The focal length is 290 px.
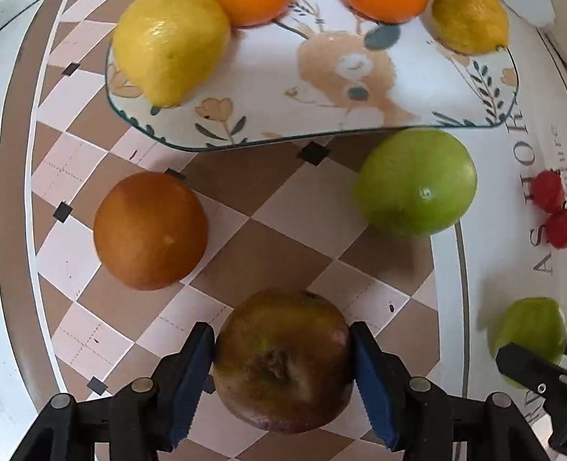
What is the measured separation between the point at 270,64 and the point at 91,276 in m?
0.17

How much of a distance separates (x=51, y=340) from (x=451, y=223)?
0.850ft

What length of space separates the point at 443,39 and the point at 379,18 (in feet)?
0.16

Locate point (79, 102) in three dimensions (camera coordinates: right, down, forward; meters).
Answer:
(-0.146, -0.096, 0.160)

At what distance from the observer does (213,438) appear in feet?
0.48

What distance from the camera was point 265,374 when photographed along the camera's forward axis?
0.307 ft

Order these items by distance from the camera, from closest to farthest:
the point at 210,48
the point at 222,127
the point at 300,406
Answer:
the point at 300,406, the point at 210,48, the point at 222,127

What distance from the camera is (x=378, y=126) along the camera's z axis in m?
0.13

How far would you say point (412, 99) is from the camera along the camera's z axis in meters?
0.15

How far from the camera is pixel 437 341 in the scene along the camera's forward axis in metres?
0.15

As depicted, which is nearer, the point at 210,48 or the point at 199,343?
the point at 199,343

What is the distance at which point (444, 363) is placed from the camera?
15.4 centimetres

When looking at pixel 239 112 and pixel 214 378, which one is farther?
pixel 239 112

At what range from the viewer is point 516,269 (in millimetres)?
159

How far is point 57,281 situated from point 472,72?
32.4 cm

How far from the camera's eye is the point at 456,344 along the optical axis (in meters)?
0.15

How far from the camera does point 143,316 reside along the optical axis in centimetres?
15.2

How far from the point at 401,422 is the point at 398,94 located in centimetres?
16.7

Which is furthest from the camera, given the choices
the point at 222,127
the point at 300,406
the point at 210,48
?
the point at 222,127

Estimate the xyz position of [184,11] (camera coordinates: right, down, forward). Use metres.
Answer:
(-0.043, -0.100, 0.099)

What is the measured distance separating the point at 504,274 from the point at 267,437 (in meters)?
0.19

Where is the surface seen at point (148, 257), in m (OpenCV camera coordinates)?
(-0.054, 0.010, 0.108)
